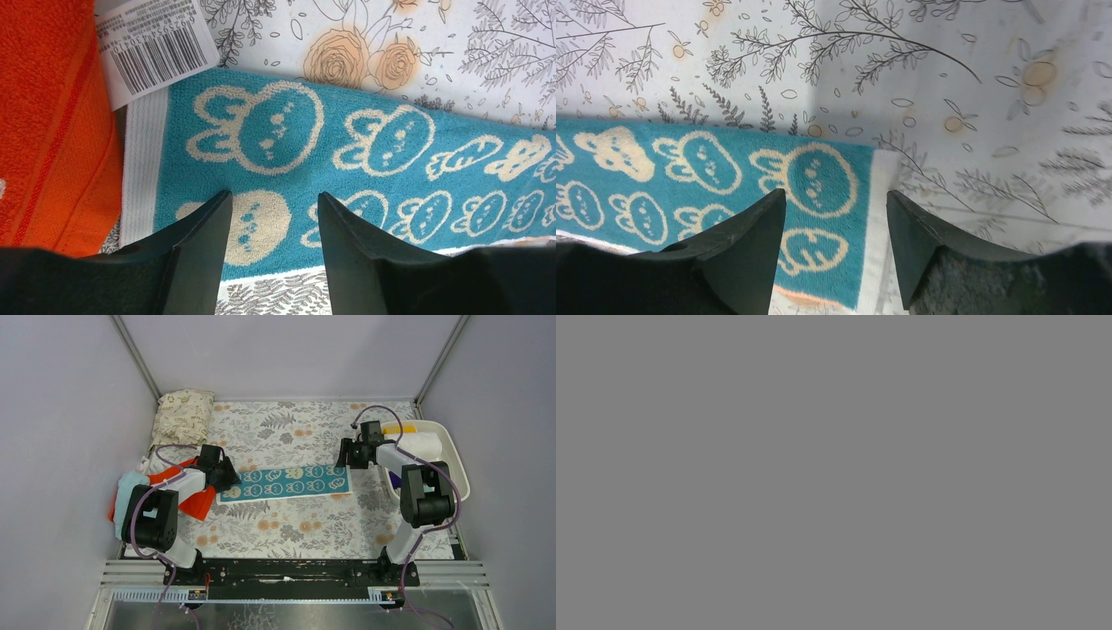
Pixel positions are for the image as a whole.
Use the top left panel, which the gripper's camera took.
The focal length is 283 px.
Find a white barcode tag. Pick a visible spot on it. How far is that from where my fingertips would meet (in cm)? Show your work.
Where the fingertips would meet: pixel (273, 197), depth ≈ 14.9 cm
White barcode tag: pixel (154, 45), depth ≈ 10.8 cm
Ahead = object depth - fingertip depth = 10.8 - 14.9 = -4.1 cm
Right of the fingertips ≈ -4.5 cm
Down from the fingertips ≈ -6.4 cm
Distance = √(ahead² + right² + down²) = √((-4.1)² + (-4.5)² + (-6.4)²) = 8.8 cm
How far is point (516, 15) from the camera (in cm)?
18.5
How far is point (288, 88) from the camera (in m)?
0.14
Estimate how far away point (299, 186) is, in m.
0.16
